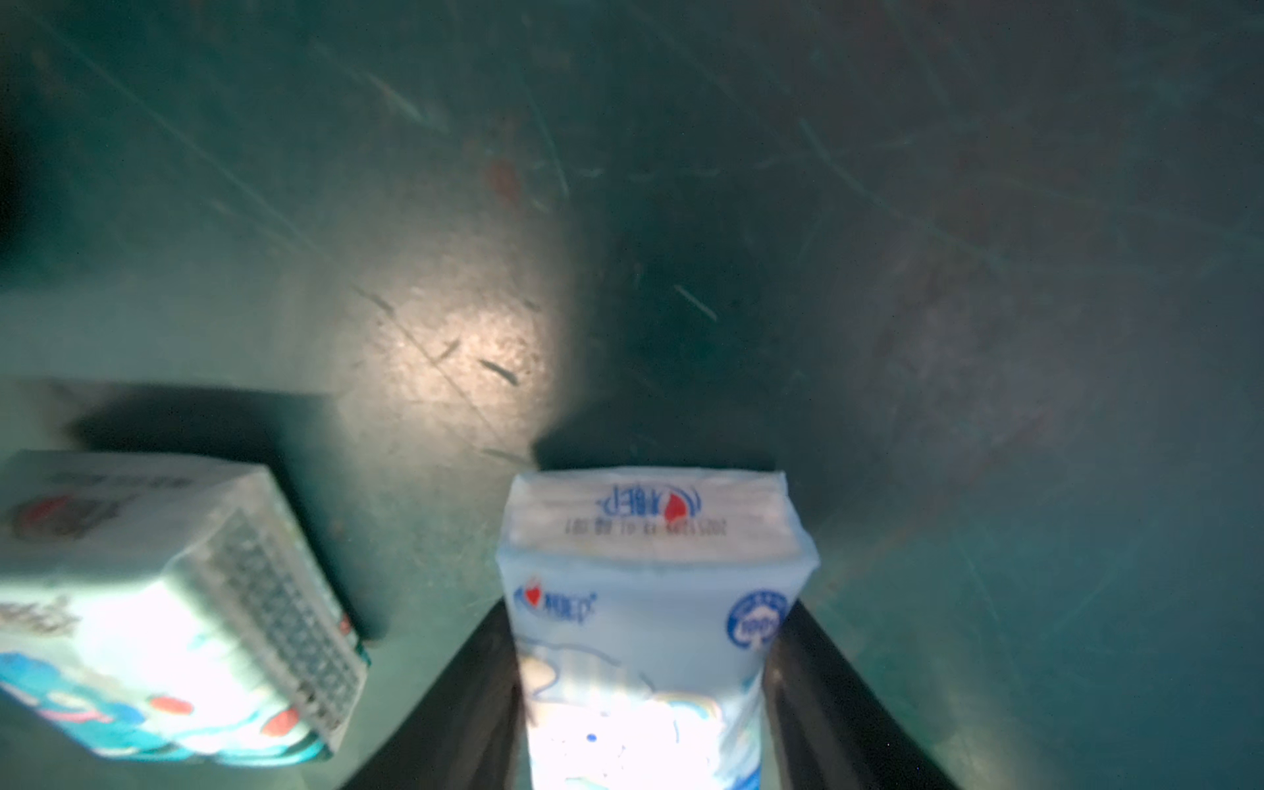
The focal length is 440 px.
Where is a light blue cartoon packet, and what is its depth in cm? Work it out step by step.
Pixel: (656, 566)
Edges: (513, 628), (778, 628)
Size in the image = 778 - 513 = 265 px
True size ≈ 4.6 cm
Depth = focal length * true size / size in the image = 440 * 4.6 / 265 = 7.6 cm
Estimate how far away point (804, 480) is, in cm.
9.2
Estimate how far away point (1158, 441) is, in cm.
8.5
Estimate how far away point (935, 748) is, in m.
0.14
